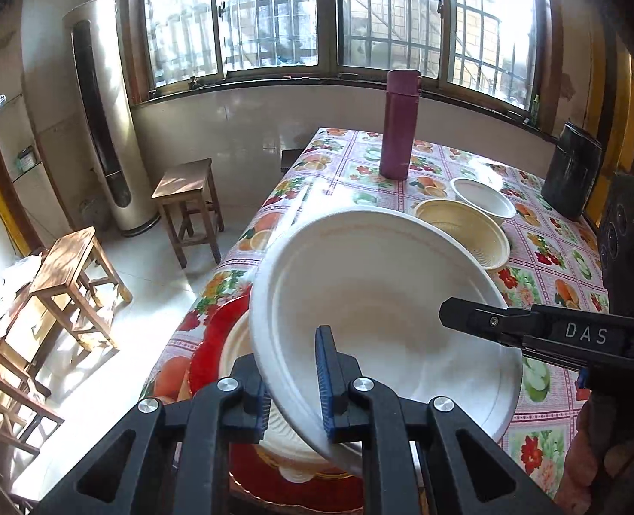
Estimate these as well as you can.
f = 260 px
Is the separation between pixel (x=233, y=57) and the camera under 200 centimeters?
Answer: Yep.
How much distance separates the camera from pixel (x=251, y=364)? [cm] Number only.
Answer: 8.9
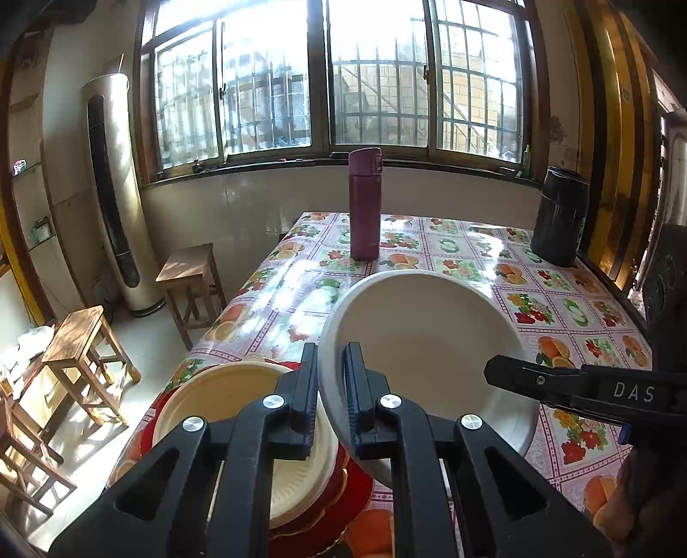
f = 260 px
Is the separation between pixel (x=497, y=357) and the camera under 28 centimeters?
Answer: Yep.
How much distance separates the camera from pixel (x=524, y=237)? [cm] Number only.
Answer: 63.3
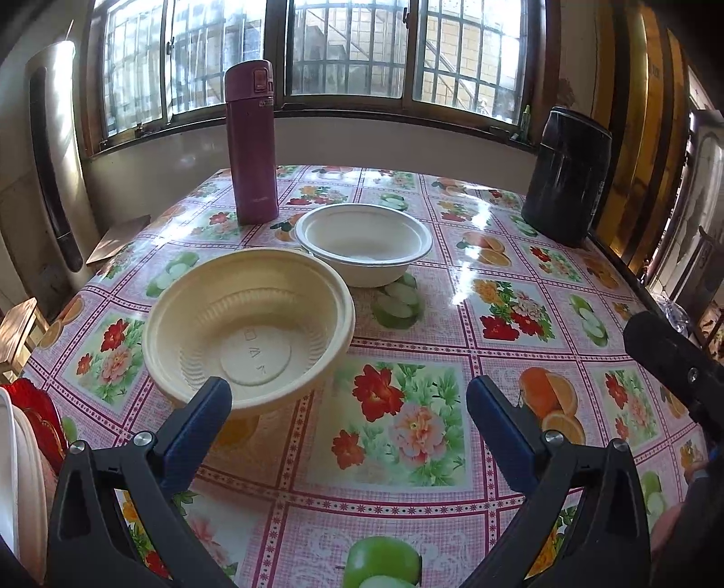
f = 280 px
Is the separation between pixel (x=141, y=132) and the camera under 220 centimeters?
Answer: Yep.
How much distance separates the camera from pixel (x=290, y=396)? [cm] Number only.
Answer: 12.7
